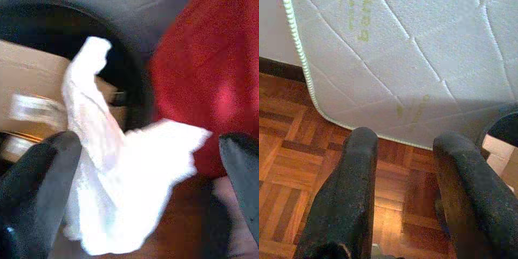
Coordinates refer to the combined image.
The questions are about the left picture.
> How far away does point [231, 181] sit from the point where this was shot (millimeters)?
95 mm
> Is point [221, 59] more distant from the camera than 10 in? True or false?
false
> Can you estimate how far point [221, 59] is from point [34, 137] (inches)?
12.5 in
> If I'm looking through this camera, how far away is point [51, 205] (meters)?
0.072 m
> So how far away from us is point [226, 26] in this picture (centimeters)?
18.2 cm
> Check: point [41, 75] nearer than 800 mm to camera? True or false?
true
